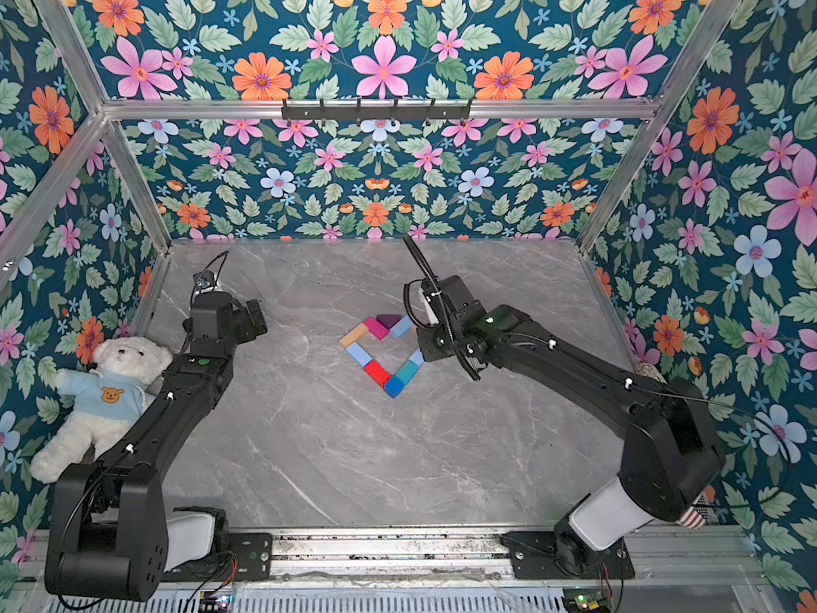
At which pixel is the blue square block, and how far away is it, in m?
(394, 385), 0.948 m
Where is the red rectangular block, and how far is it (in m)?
(375, 371), 0.985 m
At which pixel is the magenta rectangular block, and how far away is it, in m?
(374, 327), 1.038 m
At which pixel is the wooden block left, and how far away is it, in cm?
(360, 330), 102.9 cm
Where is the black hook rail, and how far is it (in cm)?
(292, 108), 93.2 cm
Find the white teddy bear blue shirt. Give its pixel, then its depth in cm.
(105, 397), 84.9 cm
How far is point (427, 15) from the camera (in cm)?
82.0
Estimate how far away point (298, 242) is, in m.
1.255
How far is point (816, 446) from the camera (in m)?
0.657
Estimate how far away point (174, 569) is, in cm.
74.0
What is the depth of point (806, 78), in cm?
66.4
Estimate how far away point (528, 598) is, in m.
0.715
